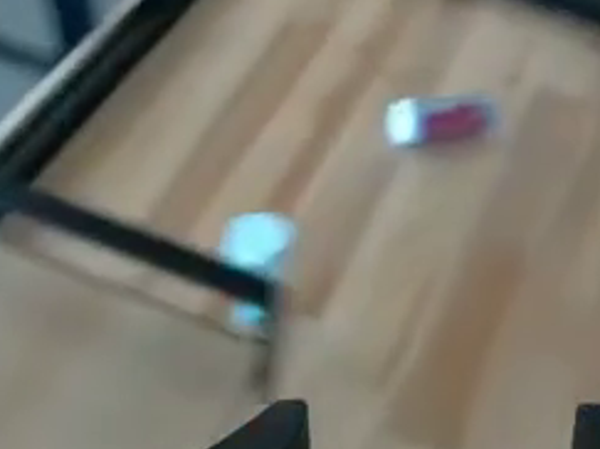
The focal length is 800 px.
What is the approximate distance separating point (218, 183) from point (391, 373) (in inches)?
6.19

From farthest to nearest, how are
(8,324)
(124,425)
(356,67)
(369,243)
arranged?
(356,67) → (369,243) → (8,324) → (124,425)

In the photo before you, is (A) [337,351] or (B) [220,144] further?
(B) [220,144]

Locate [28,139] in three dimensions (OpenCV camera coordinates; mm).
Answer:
(-153, -47, 480)

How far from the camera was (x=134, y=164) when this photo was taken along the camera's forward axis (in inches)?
19.24

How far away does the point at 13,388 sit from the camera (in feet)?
0.751

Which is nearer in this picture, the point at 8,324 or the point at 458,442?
the point at 8,324

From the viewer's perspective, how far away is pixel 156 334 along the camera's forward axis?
0.794 ft

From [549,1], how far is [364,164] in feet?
0.746

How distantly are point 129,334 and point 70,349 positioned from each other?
0.017 m

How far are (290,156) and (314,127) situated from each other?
0.032 m

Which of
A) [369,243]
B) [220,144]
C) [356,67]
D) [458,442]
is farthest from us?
[356,67]

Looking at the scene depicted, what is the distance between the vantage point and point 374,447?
37.8 cm

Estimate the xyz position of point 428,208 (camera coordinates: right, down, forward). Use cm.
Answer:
(7.7, -0.9, 47.5)

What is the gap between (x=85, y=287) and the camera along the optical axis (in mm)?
253

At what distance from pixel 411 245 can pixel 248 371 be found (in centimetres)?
23.8

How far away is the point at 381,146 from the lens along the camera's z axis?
507mm

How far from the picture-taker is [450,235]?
18.23 inches

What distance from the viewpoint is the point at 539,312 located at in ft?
1.410

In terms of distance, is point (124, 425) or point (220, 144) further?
point (220, 144)

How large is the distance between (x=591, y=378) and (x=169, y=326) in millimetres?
255

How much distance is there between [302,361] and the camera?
0.407 m

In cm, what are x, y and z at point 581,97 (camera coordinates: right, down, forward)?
(19.5, -8.8, 54.7)
